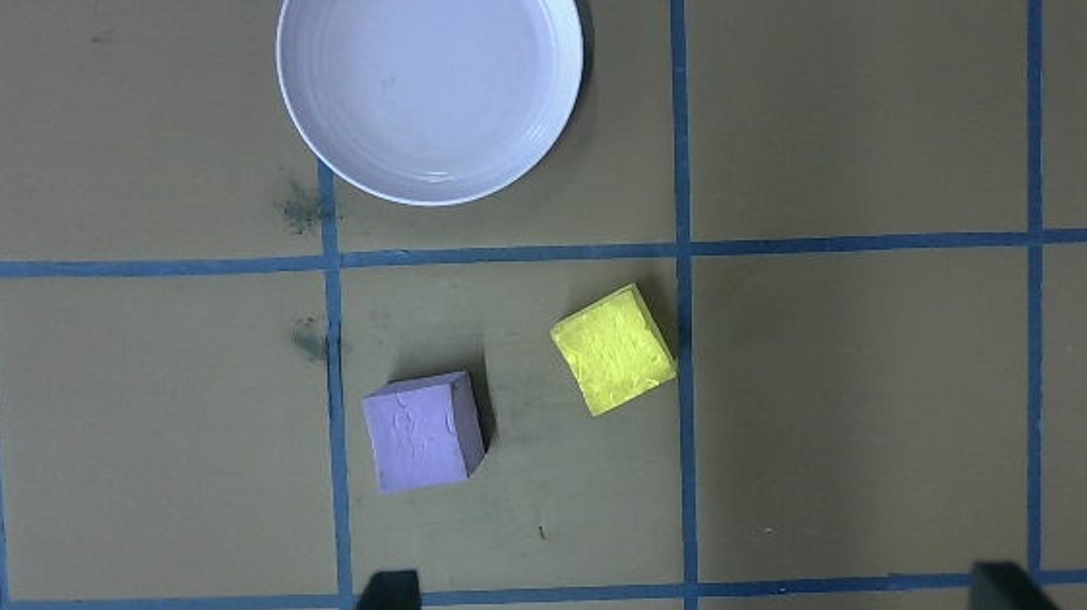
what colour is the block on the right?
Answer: bright yellow
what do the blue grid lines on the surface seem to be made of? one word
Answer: tape
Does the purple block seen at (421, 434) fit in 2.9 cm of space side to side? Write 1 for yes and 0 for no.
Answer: 0
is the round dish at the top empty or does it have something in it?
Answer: empty
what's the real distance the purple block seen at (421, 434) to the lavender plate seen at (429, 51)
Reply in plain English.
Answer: Measured in 3D, the distance from the purple block seen at (421, 434) to the lavender plate seen at (429, 51) is 25.4 cm.
